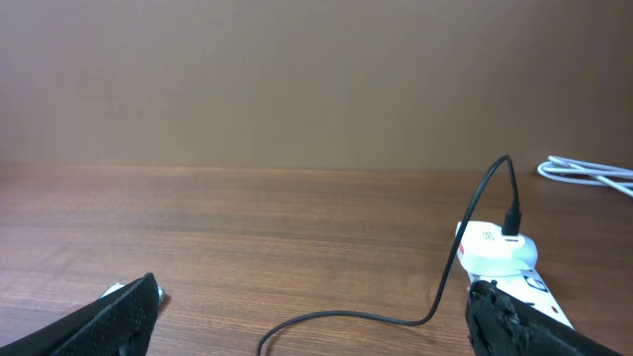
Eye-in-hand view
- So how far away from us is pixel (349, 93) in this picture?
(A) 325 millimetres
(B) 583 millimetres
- B
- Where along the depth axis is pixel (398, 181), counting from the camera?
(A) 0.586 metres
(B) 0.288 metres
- A
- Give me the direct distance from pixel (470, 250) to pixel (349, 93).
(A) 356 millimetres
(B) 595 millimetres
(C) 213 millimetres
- A
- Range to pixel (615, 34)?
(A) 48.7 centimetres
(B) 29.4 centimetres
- A
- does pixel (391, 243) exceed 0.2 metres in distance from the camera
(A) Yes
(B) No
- A
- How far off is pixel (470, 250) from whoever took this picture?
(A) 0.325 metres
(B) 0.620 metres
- A
